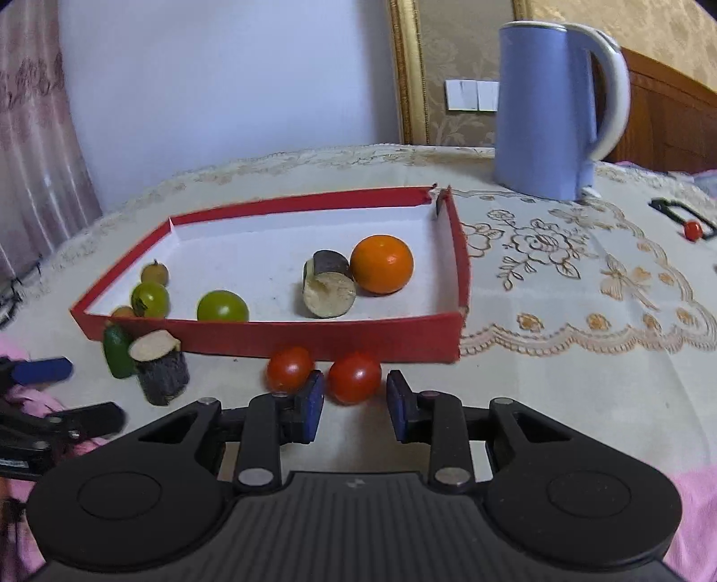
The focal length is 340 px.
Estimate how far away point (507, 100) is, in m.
0.332
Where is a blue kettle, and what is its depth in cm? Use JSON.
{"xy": [549, 140], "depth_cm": 31.2}
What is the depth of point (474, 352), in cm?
18.1
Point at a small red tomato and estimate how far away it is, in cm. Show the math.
Pixel: (354, 376)
Opposite edges: (344, 357), (364, 399)
Apparent size = √((364 - 344)² + (399 - 357)²) = 47 px
Physical size ≈ 2.3 cm
Distance = focal length · physical size / apparent size = 340 · 2.3 / 47 = 16.6 cm
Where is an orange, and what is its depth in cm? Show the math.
Pixel: (382, 261)
Opposite edges: (350, 264), (413, 264)
Apparent size = 413 - 350 = 63 px
Physical size ≈ 4.2 cm
Distance = focal length · physical size / apparent size = 340 · 4.2 / 63 = 22.7 cm
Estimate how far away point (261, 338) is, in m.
0.178
